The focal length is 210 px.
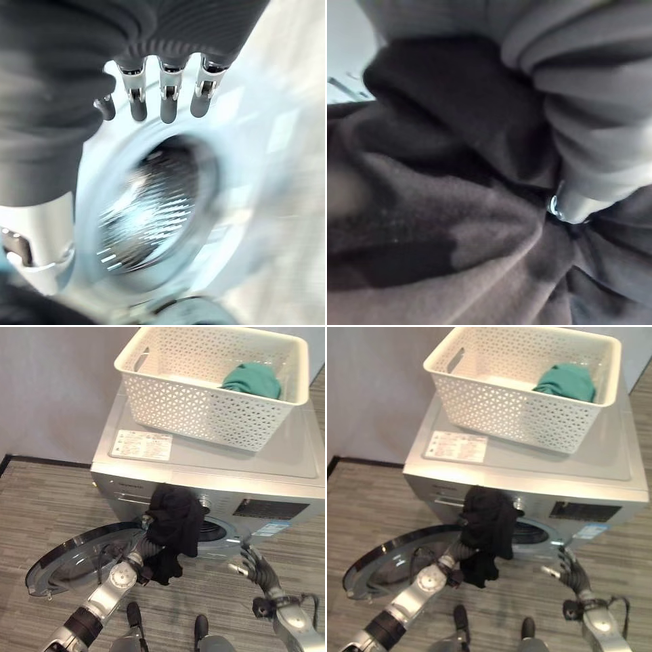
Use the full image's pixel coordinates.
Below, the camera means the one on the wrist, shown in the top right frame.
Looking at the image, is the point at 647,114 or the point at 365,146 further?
the point at 365,146

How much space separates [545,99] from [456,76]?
31mm

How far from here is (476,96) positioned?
78mm

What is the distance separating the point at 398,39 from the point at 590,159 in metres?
0.077

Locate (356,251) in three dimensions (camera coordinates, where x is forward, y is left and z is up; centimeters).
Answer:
(6.5, 3.9, -2.7)

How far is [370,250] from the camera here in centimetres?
6.6

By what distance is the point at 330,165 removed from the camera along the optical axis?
0.071m

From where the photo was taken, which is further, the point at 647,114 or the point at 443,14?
the point at 443,14

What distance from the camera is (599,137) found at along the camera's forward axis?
0.053 metres

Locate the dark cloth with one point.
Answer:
[422, 223]

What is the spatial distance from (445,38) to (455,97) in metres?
0.017

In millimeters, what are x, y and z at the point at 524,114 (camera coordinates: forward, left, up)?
(74, -12, 17)

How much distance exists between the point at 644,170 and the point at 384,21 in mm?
103

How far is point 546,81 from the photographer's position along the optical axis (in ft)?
0.208

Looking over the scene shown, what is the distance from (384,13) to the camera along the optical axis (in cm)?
8.3

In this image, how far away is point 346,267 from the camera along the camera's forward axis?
0.063 meters

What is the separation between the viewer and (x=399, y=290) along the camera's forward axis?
0.218ft

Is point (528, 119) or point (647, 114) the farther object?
point (528, 119)
